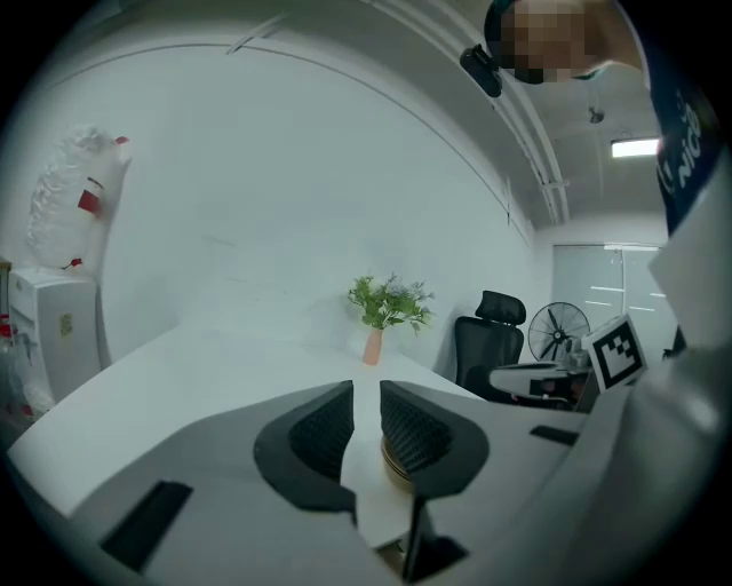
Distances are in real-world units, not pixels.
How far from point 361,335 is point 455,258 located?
757 millimetres

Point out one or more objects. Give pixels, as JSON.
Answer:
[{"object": "bowls", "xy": [395, 465]}]

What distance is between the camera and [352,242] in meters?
0.678

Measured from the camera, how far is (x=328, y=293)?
65.2 centimetres

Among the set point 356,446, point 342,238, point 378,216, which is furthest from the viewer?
point 378,216

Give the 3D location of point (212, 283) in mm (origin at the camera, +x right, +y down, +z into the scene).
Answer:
(-506, -38, 461)

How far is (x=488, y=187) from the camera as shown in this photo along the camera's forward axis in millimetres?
1215

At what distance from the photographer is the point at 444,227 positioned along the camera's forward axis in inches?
36.52

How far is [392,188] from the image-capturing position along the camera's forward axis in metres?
0.747

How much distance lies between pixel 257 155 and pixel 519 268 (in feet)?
8.316

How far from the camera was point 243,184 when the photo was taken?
0.468 meters

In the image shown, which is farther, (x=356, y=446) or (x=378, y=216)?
(x=378, y=216)

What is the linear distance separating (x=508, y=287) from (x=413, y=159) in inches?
60.41

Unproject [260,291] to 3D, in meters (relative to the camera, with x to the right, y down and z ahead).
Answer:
(-0.360, -0.012, 0.540)

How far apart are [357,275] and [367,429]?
0.545 metres

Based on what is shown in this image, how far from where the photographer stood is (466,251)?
3.427 ft

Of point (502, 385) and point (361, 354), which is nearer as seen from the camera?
point (502, 385)

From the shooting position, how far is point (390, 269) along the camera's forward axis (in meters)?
0.773
